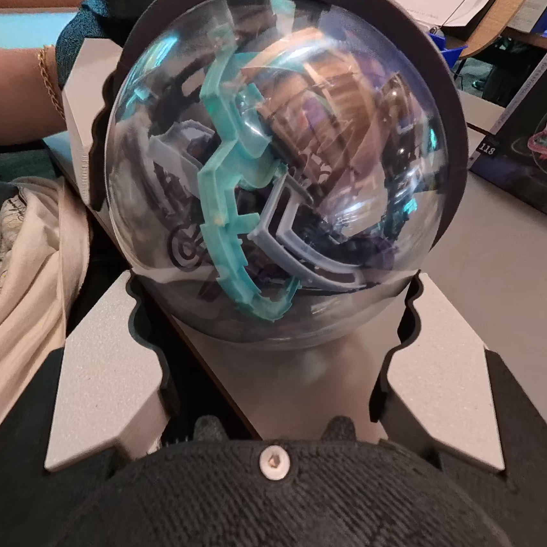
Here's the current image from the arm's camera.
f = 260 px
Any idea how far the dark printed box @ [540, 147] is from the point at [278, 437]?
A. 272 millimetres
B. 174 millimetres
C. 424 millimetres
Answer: C. 424 millimetres
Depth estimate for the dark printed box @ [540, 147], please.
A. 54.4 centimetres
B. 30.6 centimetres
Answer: B. 30.6 centimetres
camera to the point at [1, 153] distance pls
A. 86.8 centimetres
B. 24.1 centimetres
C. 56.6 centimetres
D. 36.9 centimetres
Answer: D. 36.9 centimetres
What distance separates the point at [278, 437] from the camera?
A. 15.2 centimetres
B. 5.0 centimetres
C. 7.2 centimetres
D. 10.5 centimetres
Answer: A. 15.2 centimetres
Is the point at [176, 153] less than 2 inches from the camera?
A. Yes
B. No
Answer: B. No
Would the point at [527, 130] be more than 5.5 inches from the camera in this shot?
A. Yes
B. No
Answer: A. Yes
